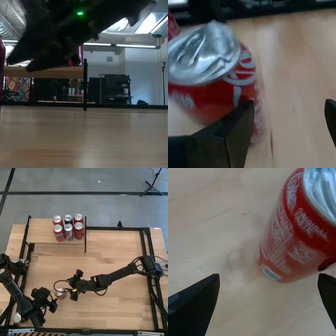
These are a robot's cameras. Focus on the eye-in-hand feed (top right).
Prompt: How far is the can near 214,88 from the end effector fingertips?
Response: 52 mm

